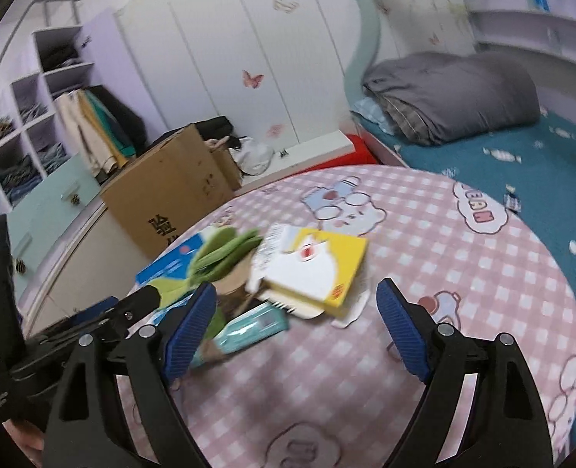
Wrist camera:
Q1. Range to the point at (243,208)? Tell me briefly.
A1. About 14.7 inches.

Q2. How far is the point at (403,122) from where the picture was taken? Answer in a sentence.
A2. It's 29.9 inches away.

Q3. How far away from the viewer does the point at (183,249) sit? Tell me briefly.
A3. Approximately 9.1 inches.

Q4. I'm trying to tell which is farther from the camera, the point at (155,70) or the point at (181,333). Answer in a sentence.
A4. It's the point at (155,70).

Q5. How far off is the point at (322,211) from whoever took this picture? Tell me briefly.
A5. Close to 11.3 inches.

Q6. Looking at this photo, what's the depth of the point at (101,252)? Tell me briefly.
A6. About 29.9 inches from the camera.

